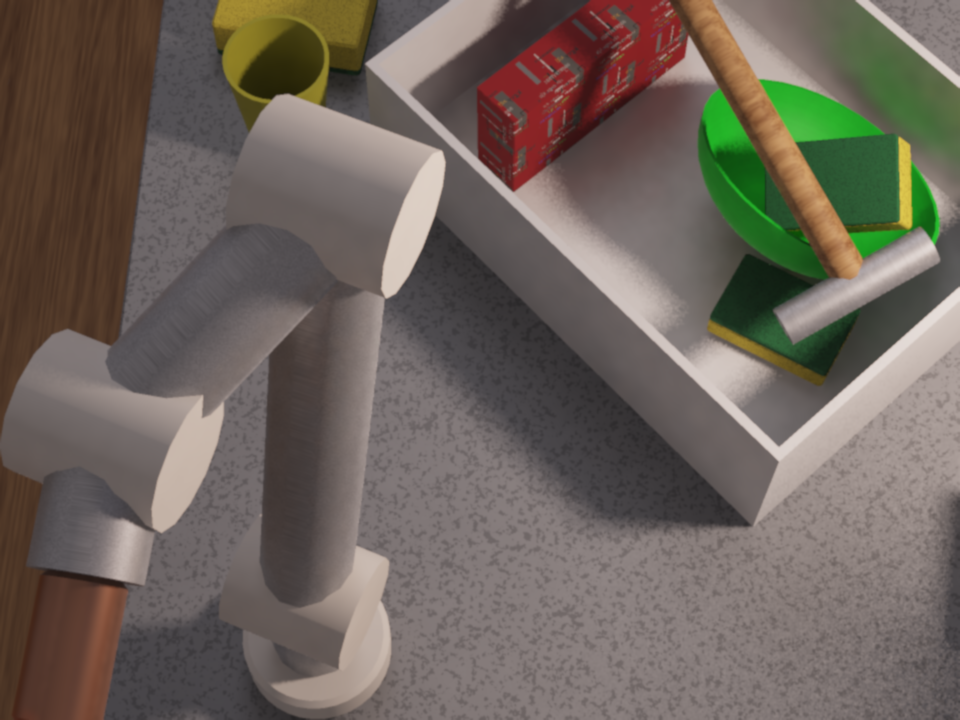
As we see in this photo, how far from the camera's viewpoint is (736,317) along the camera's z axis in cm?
133.9

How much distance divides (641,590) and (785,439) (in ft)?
0.497

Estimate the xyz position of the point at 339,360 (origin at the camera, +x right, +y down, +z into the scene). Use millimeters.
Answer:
(-70, 0, 939)

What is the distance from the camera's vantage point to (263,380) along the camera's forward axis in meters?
1.345

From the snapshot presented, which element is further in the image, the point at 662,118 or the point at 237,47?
the point at 662,118

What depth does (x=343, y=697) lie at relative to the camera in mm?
1215

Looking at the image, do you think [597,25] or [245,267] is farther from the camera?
[597,25]

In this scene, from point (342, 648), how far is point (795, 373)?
0.414 meters

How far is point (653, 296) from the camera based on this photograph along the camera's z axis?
1.372 m

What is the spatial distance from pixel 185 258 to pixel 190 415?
531mm

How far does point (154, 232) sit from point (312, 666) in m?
0.374

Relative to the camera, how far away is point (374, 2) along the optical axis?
4.801 feet

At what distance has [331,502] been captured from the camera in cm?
103.2

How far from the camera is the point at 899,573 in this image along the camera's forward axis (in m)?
1.288

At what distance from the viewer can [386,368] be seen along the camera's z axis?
4.429ft

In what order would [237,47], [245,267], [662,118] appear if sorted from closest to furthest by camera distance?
[245,267]
[237,47]
[662,118]

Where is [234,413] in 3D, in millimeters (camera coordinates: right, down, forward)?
(-173, 38, 1334)

